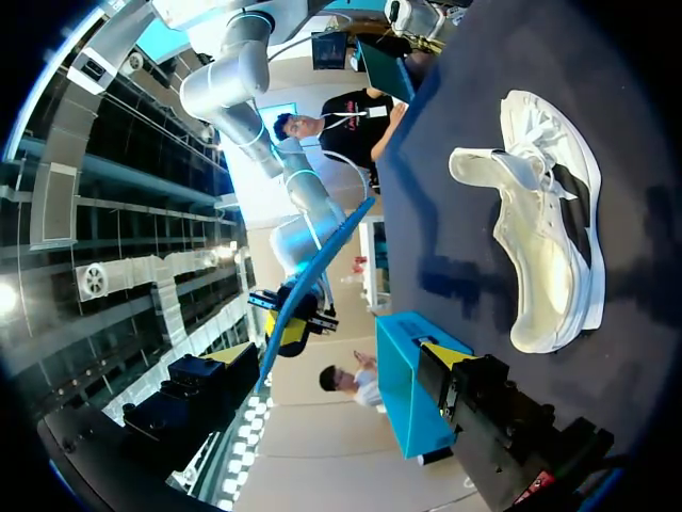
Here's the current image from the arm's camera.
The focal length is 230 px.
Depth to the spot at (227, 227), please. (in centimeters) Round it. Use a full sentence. The estimated depth of the spot at (227, 227) from the camera is 596 centimeters.
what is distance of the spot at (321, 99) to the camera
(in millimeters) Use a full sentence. From the viewpoint of this photo, the spot at (321, 99) is 1995 millimeters away.
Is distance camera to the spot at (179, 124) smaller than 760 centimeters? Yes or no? Yes
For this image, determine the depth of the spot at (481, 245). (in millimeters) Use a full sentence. Measured from the camera, the spot at (481, 245) is 353 millimeters away.
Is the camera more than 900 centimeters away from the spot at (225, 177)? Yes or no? No
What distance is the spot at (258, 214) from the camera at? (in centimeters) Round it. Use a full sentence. Relative to the camera, the spot at (258, 214) sits at a depth of 210 centimeters.
